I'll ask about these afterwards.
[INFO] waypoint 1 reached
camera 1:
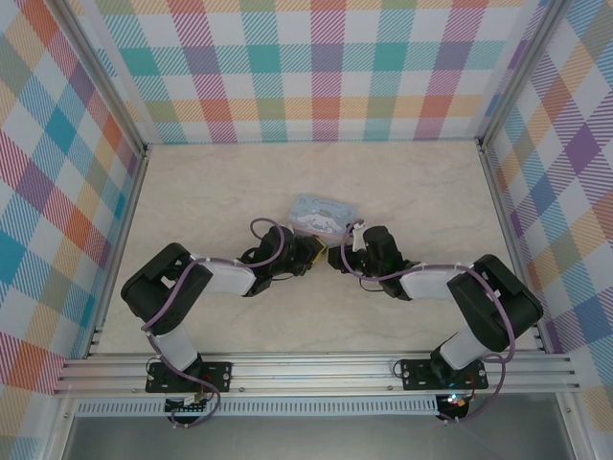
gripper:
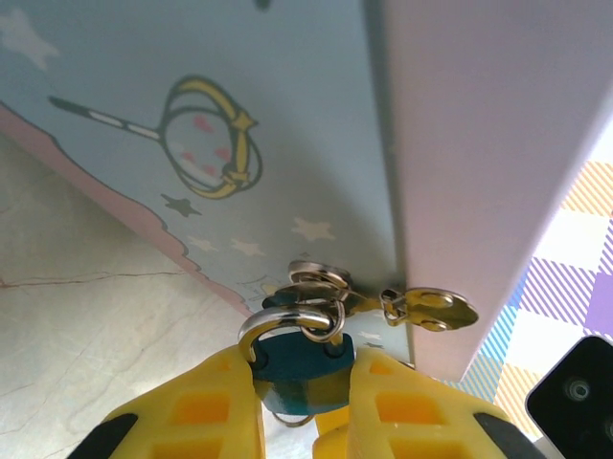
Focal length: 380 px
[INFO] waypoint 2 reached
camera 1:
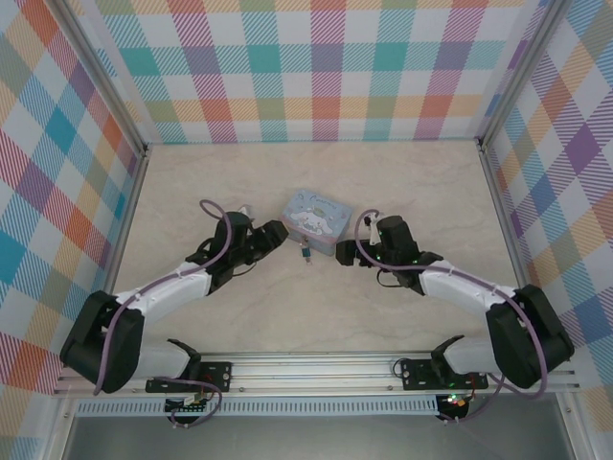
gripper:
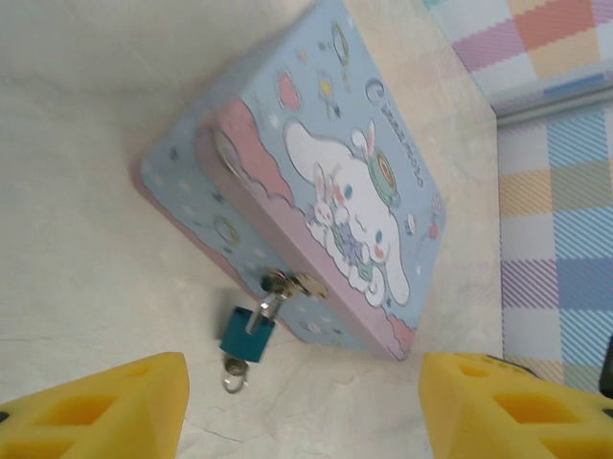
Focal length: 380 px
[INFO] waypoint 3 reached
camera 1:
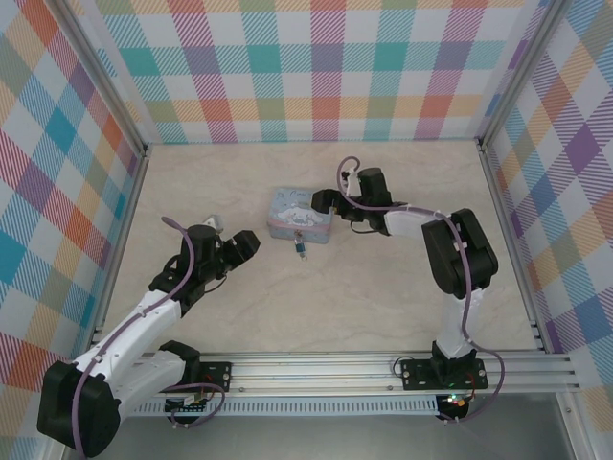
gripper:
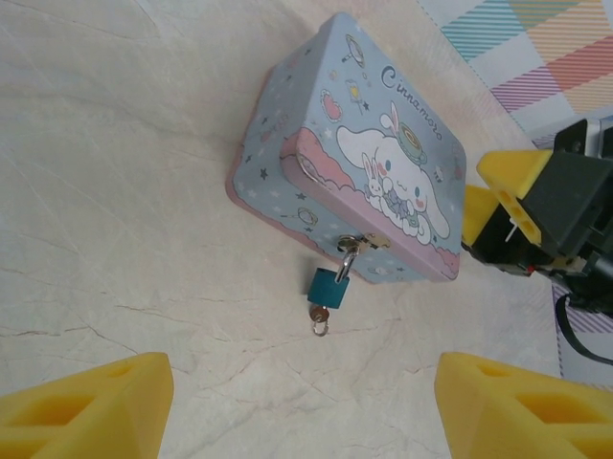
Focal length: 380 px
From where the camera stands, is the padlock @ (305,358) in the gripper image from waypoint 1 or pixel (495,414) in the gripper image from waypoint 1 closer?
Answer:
pixel (495,414) in the gripper image from waypoint 1
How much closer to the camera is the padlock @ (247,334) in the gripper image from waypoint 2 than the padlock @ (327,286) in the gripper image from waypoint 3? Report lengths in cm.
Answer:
6.7 cm
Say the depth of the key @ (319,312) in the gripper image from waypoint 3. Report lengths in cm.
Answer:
28.0 cm
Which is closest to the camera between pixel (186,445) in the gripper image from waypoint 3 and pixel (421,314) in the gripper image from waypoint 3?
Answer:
pixel (186,445) in the gripper image from waypoint 3
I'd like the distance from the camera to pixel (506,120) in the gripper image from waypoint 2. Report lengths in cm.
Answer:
75.3 cm
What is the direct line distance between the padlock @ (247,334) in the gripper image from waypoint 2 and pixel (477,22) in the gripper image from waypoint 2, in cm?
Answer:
58.3 cm
